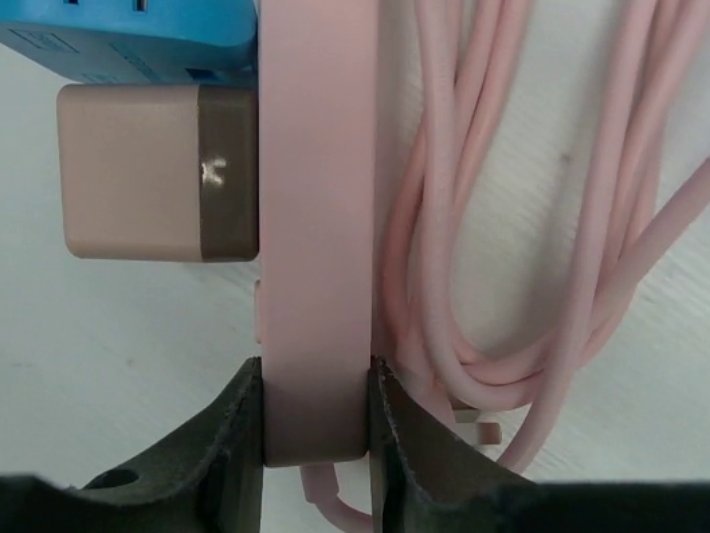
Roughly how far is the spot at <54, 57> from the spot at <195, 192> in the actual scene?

51 millimetres

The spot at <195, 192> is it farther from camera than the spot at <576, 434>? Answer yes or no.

no

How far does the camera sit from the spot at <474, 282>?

159 millimetres

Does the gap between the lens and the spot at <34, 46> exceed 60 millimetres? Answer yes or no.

yes

